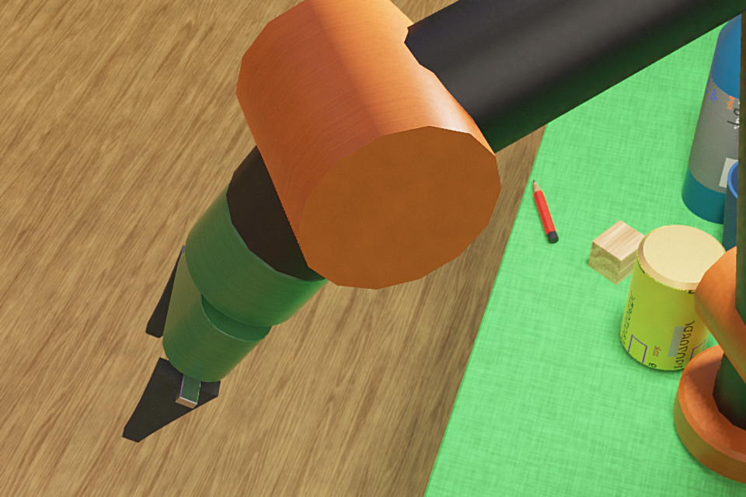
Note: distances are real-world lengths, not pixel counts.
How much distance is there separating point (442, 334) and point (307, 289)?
4.755ft

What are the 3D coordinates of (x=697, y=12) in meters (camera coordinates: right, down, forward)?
(0.161, -0.117, 0.646)

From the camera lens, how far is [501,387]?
1112 mm

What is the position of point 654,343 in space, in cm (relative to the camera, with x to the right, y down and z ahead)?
(23.8, 8.0, 110.2)

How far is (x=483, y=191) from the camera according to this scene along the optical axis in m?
0.60

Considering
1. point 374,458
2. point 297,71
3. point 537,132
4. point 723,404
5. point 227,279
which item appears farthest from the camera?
point 537,132

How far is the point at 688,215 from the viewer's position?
1.26 meters

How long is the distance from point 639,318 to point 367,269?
543 millimetres

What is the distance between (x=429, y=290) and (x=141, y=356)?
48.3 cm

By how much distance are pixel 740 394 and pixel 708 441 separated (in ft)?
0.16

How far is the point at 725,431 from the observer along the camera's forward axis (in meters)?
1.04

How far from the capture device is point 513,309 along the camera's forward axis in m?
1.18

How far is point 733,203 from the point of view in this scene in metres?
1.16

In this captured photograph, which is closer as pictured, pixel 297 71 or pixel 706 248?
pixel 297 71

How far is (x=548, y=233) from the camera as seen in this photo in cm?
123.1

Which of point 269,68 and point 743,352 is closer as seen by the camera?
point 269,68

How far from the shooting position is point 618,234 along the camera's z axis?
119.5 cm

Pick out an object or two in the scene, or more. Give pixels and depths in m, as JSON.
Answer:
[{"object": "block", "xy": [615, 252], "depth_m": 1.179}, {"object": "pencil", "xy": [545, 214], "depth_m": 1.246}]
